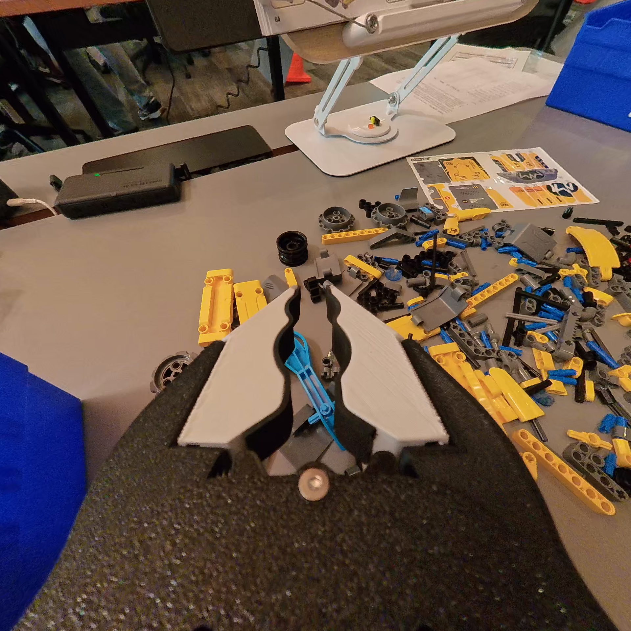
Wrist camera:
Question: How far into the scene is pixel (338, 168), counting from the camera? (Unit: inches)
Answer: 14.0in

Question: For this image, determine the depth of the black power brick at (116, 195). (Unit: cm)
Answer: 30.3cm

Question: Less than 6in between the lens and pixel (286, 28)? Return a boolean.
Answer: False

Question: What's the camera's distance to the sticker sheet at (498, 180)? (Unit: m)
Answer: 0.338m

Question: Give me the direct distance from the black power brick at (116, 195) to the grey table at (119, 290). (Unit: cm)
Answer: 12.9cm

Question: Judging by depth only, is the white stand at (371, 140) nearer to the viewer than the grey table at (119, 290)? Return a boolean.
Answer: False

